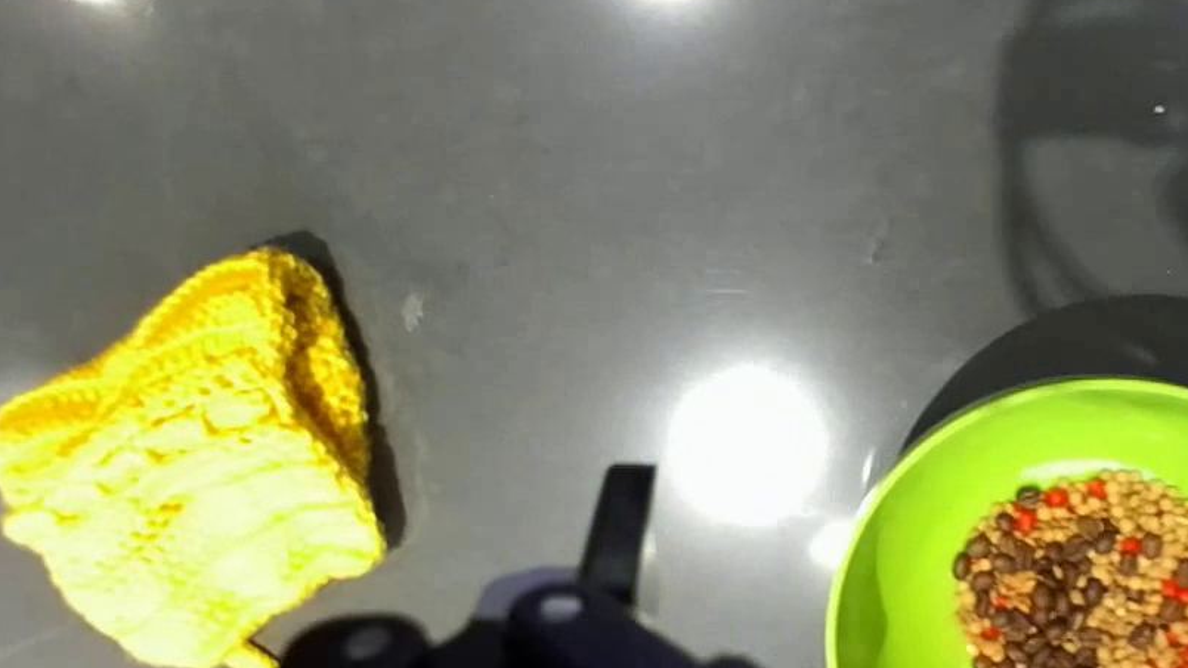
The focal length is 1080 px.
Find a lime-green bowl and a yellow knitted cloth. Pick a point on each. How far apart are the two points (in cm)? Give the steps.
Lime-green bowl: at (888, 634), depth ≈ 42.9 cm
Yellow knitted cloth: at (191, 469), depth ≈ 46.4 cm
Gap across the image ≈ 30.1 cm
Depth gap = 46.4 − 42.9 = 3.5 cm
Total distance = √(gap across the image² + depth gap²) = √(30.1² + 3.5²) = 30.3 cm
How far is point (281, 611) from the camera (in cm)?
51.2
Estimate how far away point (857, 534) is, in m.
0.369
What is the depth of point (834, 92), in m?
0.440
